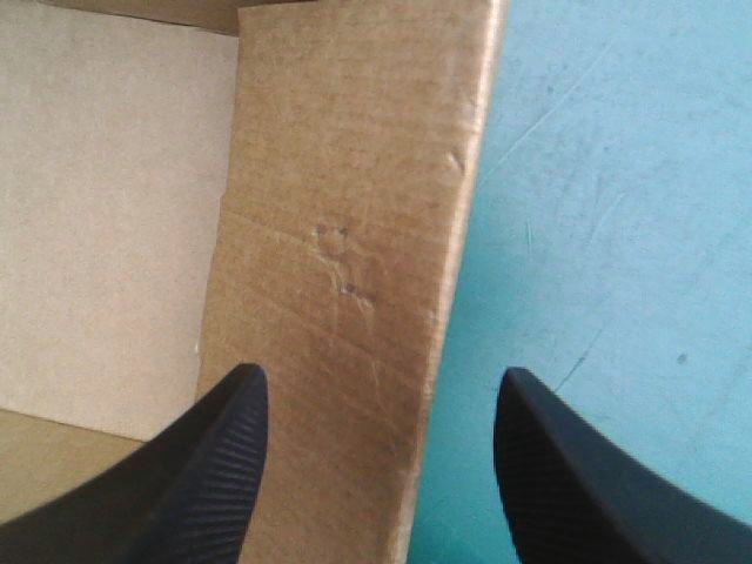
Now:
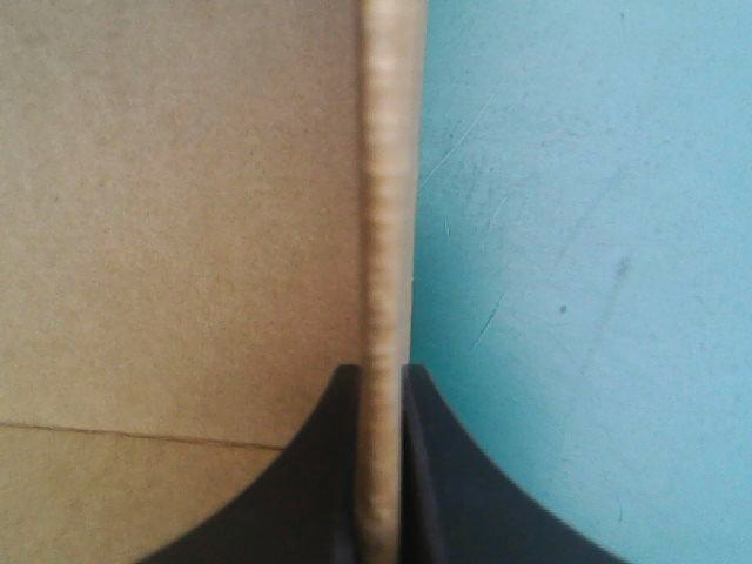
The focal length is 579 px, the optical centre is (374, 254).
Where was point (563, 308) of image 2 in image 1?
[682, 357]
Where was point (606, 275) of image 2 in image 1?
[749, 317]
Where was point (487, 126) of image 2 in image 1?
[606, 78]
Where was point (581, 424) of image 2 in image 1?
hidden
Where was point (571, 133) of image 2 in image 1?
[734, 101]
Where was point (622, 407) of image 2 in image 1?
[738, 486]
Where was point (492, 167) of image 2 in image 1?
[608, 145]
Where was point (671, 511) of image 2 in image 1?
out of view
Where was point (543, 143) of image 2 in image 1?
[689, 114]
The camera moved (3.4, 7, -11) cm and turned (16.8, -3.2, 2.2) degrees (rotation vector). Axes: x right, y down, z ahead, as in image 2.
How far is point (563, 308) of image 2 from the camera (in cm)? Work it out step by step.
Match in image 1: (682, 357)
Lens distortion: small
With the camera's turn undone = (682, 357) rotated by (-16.8, 3.2, -2.2) degrees = (767, 540)
Parallax in y = 540 - 308 = 232 px
Pixels from centre = 540 - 254 = 286 px
Depth = (focal length * move down - pixels from centre * move ahead) / parallax = (579 * 7 - 286 * (-11)) / 232 = (4053 - (-3146)) / 232 = 7199 / 232 = 31.0 cm
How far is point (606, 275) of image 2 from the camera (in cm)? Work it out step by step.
Match in image 1: (749, 317)
Lens distortion: small
With the camera's turn undone = (749, 317) rotated by (-16.8, 3.2, -2.2) degrees = (835, 489)
Parallax in x = 835 - 606 = 229 px
Pixels from centre = 835 - 374 = 461 px
Depth = (focal length * move right - pixels from centre * move ahead) / parallax = (579 * 3.4 - 461 * (-11)) / 229 = (1968.6 - (-5071)) / 229 = 7039.6 / 229 = 30.7 cm
